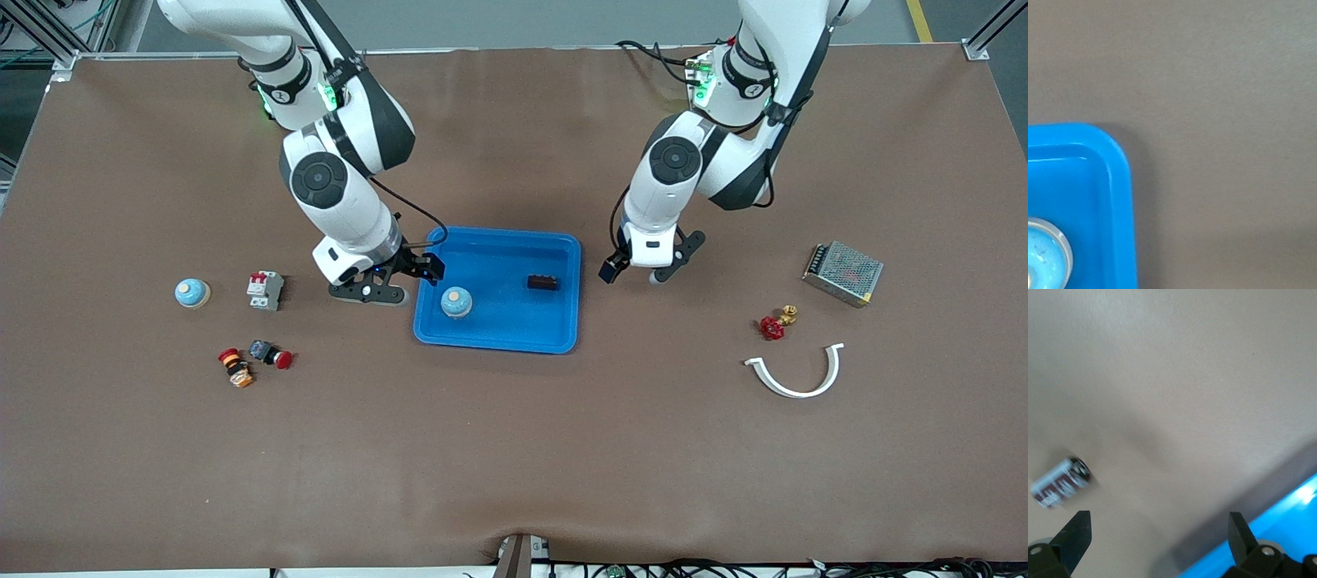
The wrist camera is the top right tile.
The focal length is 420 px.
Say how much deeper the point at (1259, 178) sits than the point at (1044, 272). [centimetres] 4.6 cm
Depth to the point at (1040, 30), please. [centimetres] 29.1 cm
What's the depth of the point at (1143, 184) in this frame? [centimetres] 30.1 cm
